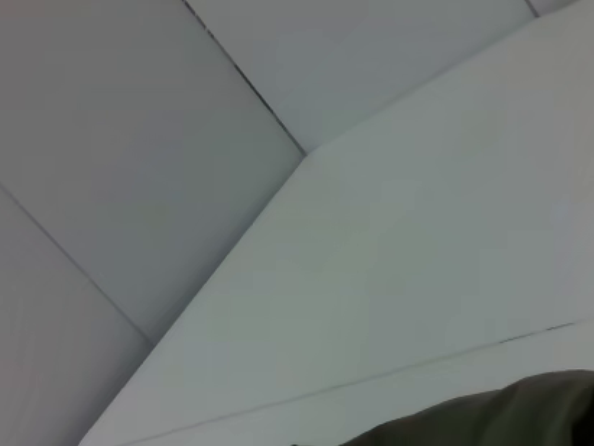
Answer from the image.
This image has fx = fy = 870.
Of the pair pixel (100, 212) and pixel (466, 332), the one farther out is pixel (100, 212).
The distance from the camera to pixel (422, 51) comes out to 1.089 m.
The camera sees pixel (265, 104) at a depth of 1.241 m.
In the depth comparison of pixel (390, 212) and pixel (330, 131), the closer one is pixel (390, 212).
Taking depth into account, pixel (298, 55) and pixel (466, 332) are 0.704 m apart.
Measured from the camera, pixel (298, 55) is 1.171 m away.
